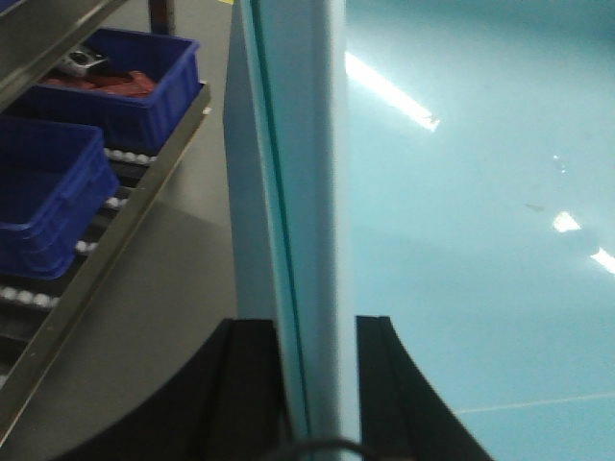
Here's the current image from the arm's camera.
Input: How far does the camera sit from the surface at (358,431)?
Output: 7.4 centimetres or so.
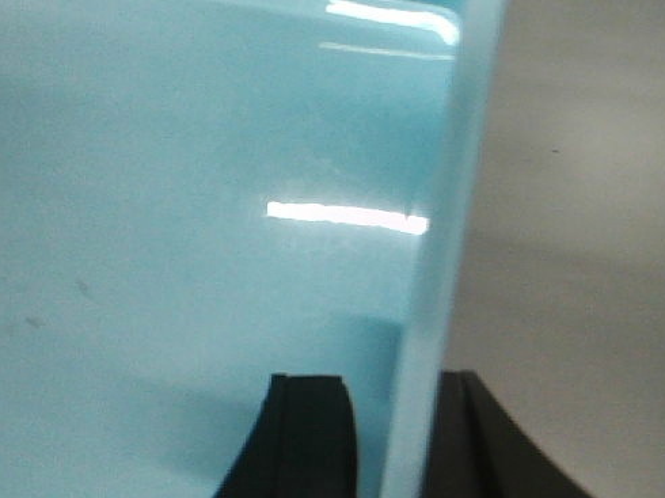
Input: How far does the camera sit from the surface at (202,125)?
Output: 21.5 centimetres or so.
